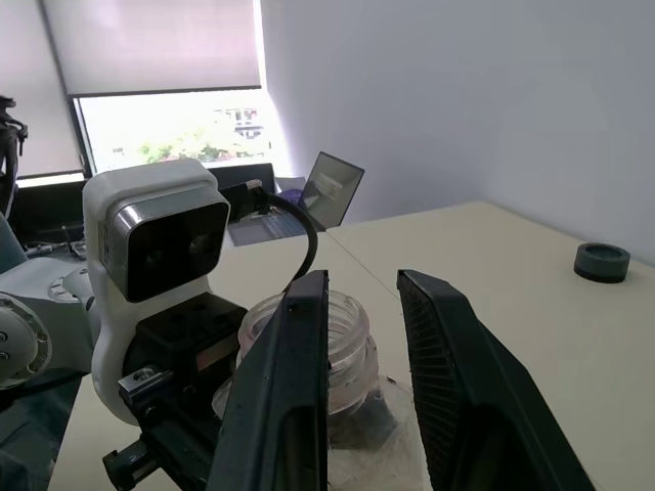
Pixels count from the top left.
1. Could you estimate how far pixel [462, 376] is from the camera (cm)? Digits only.
6.2
2. how far between pixel [462, 376] and pixel [67, 366]
(in cm) Digits only.
24.8
3. Tell me if pixel [309, 204] is farther away than pixel [67, 366]. Answer yes or no.
yes
4. please estimate depth for pixel [127, 368]
(in cm) Digits only.
16.8
5. Kindly provide the distance between pixel [506, 382] and pixel [309, 204]. (in cm) Digits only.
106.6
